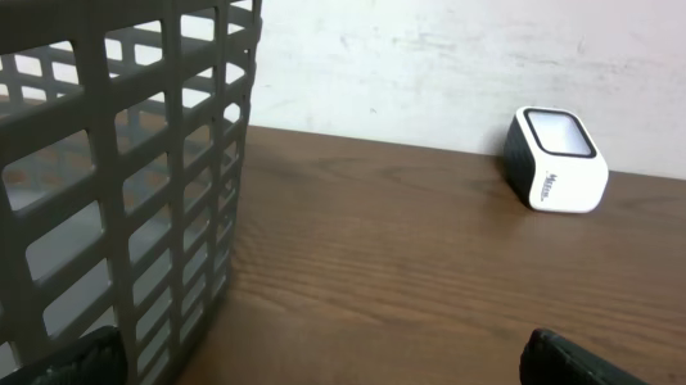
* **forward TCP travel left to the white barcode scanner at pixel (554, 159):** 36.0 centimetres
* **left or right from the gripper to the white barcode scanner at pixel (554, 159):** right
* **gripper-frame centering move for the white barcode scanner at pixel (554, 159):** right by 25.6 centimetres and down by 8.4 centimetres
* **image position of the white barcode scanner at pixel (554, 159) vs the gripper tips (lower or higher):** higher
